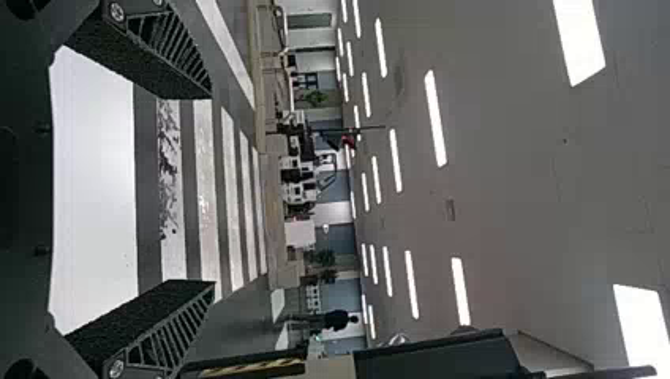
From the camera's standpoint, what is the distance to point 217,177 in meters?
3.73

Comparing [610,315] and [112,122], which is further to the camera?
[610,315]

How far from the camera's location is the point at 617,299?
1.92 meters

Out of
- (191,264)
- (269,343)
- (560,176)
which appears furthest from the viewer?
(269,343)

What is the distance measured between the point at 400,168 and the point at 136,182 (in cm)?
518.0

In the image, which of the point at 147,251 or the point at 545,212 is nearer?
the point at 147,251

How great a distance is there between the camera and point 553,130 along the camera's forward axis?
229.9 centimetres

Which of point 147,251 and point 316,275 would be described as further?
point 316,275

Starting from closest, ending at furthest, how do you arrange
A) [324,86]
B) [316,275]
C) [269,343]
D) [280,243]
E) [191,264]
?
1. [191,264]
2. [269,343]
3. [280,243]
4. [324,86]
5. [316,275]

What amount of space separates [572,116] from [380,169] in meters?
6.54

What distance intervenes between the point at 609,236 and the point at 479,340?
105.0cm

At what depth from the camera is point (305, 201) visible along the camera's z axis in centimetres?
976.9

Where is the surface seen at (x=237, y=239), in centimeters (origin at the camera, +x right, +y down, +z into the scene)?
(-130.7, 65.4, 436.9)

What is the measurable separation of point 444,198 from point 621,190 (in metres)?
2.66

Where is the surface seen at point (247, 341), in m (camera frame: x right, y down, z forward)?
(-1.182, 1.957, 4.338)

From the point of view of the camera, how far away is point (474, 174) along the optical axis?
355.0 centimetres

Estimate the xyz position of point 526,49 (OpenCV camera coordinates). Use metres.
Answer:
(1.365, -1.014, 2.493)

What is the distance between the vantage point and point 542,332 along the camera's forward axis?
8.641 ft

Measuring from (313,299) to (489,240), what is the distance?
13.12 meters

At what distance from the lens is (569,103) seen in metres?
2.13

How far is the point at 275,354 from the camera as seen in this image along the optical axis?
250.6cm

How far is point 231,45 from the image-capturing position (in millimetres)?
5125

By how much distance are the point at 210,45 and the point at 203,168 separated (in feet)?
5.46
